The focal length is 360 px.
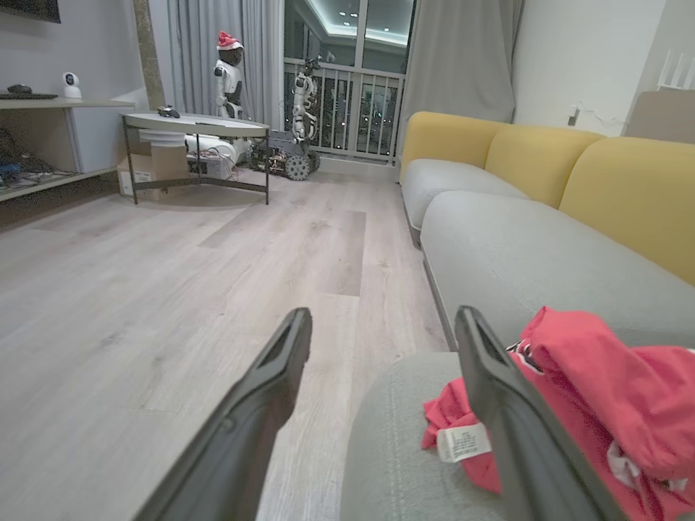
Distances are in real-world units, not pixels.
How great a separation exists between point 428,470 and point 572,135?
1.829 meters

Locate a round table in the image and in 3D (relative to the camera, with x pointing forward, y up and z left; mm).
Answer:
[197, 126], at (2012, 711, 795)

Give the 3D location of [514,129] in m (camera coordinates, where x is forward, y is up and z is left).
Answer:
(2.329, 0.874, -1.112)

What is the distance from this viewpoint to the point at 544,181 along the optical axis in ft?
5.584

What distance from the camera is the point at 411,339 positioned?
113.4cm

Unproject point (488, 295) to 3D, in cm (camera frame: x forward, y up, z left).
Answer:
(78.2, -7.9, -31.3)

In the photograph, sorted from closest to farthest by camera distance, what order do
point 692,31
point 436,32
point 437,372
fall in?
point 437,372
point 692,31
point 436,32

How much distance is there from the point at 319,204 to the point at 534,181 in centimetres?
136.5

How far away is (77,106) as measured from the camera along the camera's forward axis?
6.106ft

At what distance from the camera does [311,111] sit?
129.22 inches

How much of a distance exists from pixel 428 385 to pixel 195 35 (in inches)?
147.06

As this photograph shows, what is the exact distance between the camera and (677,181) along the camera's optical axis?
961 millimetres

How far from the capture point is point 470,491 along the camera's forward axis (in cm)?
30.4

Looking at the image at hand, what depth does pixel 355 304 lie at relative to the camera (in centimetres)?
131.4

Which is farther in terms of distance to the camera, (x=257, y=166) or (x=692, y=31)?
(x=257, y=166)

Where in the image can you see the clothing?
(605,391)

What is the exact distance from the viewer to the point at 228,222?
202.1 centimetres

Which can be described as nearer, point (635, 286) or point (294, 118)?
point (635, 286)

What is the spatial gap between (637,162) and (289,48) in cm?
337.6
